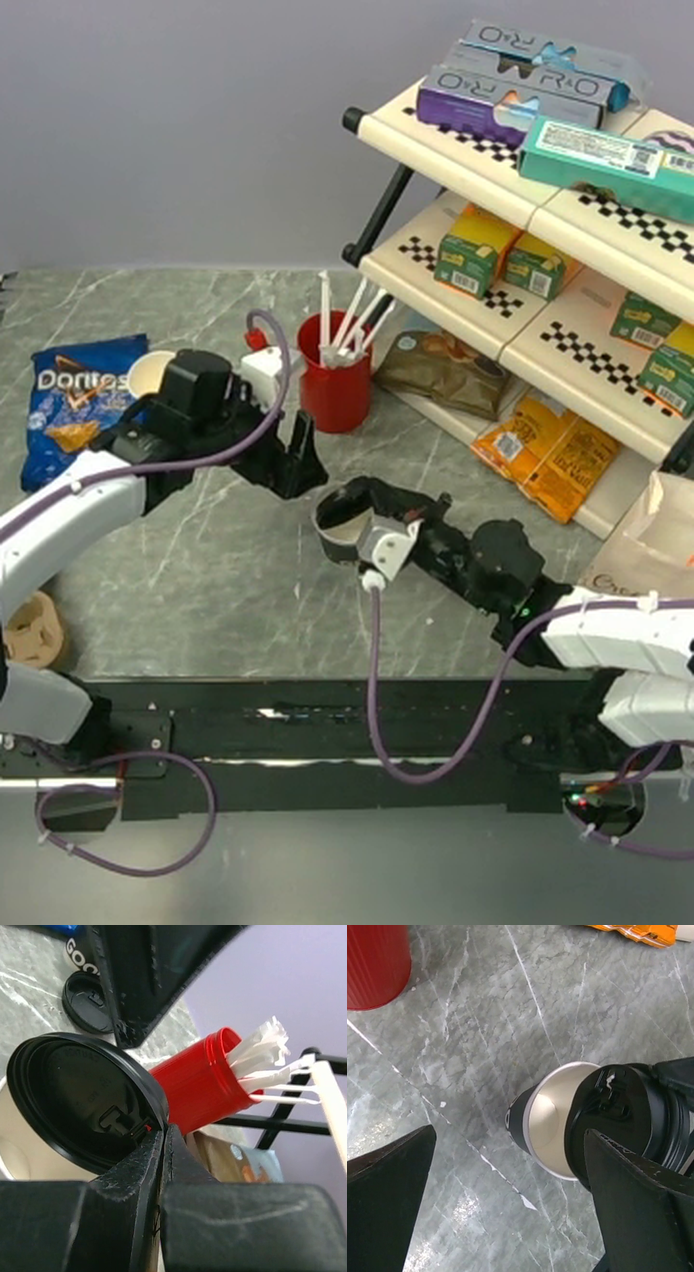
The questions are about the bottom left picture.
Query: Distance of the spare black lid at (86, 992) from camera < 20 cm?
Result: No.
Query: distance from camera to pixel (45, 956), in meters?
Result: 0.387 m.
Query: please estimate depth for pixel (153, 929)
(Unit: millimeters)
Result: 123 mm.
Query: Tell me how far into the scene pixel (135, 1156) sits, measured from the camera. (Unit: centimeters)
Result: 10.1 cm.
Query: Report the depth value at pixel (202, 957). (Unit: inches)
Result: 5.3 in.
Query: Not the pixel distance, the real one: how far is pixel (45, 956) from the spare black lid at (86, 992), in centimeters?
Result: 6.9 cm.
